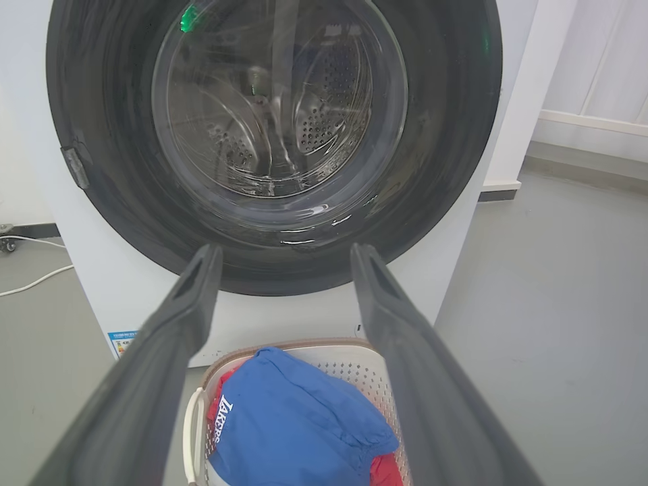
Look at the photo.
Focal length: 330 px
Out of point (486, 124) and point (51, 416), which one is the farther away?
point (51, 416)
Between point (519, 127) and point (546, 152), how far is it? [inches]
24.1in
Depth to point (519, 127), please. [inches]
47.2in
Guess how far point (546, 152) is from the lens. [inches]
65.6in
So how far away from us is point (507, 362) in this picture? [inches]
28.5in
